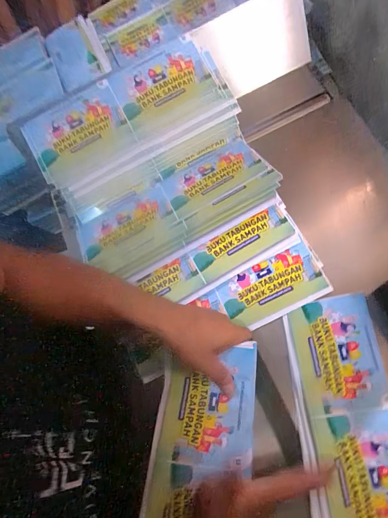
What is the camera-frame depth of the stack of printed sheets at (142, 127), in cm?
48.8
